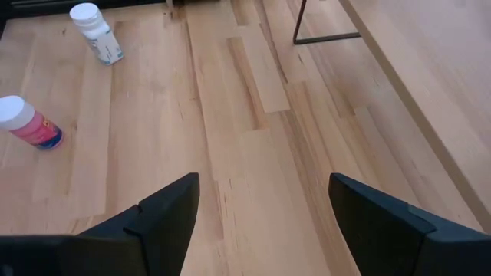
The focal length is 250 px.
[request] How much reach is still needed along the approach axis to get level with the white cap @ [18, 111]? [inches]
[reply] roughly 7.1 inches
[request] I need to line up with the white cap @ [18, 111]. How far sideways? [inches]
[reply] left: 10.6 inches
